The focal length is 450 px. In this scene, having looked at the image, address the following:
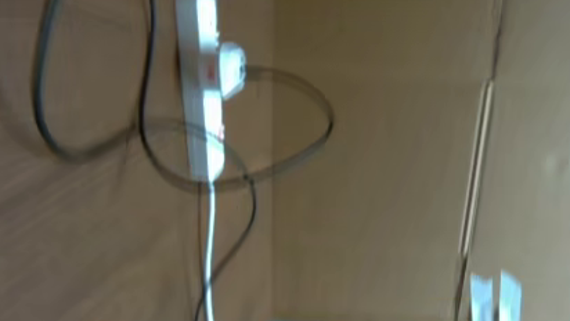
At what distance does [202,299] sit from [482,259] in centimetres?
66.0

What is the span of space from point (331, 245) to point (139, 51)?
0.697m

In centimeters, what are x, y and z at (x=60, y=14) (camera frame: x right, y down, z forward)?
(-14.7, -9.6, 32.8)

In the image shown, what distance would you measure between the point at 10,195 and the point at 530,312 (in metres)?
1.062

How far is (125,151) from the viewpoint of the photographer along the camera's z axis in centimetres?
41.2

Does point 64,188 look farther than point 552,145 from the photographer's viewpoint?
No

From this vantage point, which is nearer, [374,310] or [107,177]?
[107,177]

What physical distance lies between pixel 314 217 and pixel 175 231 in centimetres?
52.9

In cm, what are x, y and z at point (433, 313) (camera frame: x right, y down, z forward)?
(35.5, 36.6, 101.7)

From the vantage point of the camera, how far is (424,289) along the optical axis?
3.297 ft

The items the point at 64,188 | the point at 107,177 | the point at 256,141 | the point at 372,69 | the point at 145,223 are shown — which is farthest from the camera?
the point at 372,69

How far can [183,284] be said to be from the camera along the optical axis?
1.782 feet

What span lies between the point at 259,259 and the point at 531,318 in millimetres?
662

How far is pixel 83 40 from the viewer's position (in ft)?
1.157

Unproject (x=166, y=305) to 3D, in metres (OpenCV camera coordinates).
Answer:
(-0.128, 0.159, 0.504)

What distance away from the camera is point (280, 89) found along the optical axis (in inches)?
37.47

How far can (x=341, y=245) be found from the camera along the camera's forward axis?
101.3cm

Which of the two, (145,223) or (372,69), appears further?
(372,69)

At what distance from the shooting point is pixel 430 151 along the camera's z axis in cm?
92.4

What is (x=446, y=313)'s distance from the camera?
3.316 ft

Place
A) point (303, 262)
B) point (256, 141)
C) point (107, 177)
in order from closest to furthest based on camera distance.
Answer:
point (107, 177) < point (256, 141) < point (303, 262)

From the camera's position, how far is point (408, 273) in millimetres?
1000

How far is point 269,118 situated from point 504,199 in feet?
1.749
